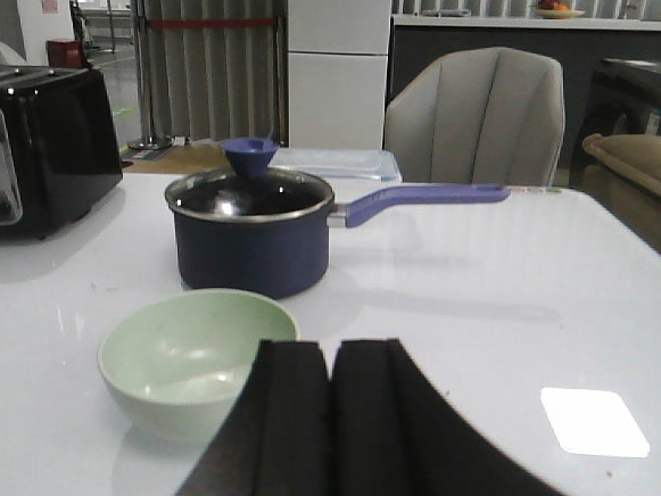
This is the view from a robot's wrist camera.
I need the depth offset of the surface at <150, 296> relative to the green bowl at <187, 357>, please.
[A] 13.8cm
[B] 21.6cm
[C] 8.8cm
[C]
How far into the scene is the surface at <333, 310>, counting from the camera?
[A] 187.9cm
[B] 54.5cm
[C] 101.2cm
[B]
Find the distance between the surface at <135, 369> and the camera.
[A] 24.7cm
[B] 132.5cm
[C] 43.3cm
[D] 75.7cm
[C]
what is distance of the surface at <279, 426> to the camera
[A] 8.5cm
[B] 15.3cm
[A]
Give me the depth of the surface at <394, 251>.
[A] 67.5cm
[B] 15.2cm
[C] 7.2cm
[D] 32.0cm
[A]
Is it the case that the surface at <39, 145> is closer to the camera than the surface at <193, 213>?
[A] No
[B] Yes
[A]
